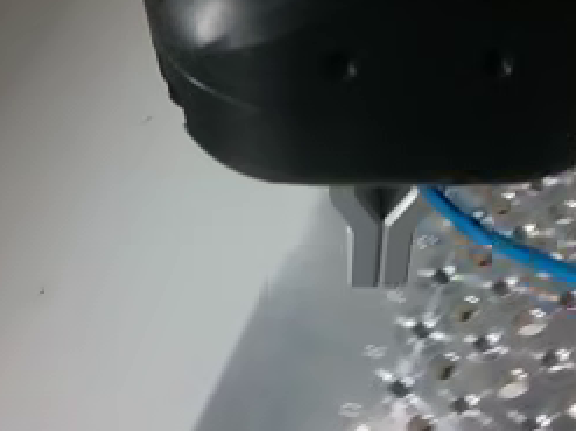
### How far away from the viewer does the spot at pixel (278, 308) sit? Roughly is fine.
247 millimeters

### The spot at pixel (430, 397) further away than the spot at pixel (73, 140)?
no

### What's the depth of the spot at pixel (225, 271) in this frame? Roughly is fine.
266 millimeters

